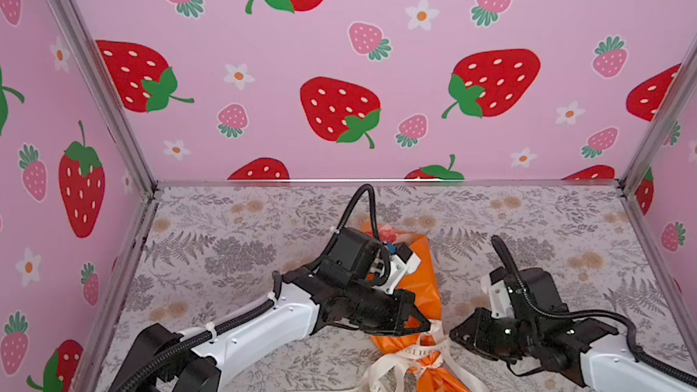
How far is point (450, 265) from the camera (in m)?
1.091
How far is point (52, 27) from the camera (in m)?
0.916
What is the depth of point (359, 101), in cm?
110.6
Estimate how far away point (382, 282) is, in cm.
76.6
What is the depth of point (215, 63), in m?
1.042
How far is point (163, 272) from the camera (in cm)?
107.6
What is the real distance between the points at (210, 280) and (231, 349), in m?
0.587
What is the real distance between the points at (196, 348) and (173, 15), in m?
0.723
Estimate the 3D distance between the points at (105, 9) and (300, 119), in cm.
42.2
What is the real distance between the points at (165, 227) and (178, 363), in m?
0.719
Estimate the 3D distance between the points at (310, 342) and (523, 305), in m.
0.430
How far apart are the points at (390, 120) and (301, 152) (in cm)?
22.6
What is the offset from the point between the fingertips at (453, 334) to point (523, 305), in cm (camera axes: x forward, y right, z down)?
-16.8, 6.8, -7.5
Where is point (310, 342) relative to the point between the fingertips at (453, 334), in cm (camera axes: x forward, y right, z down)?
9.2, -25.7, 3.3
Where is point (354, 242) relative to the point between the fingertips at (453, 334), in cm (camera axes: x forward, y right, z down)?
-16.5, -16.9, -16.3
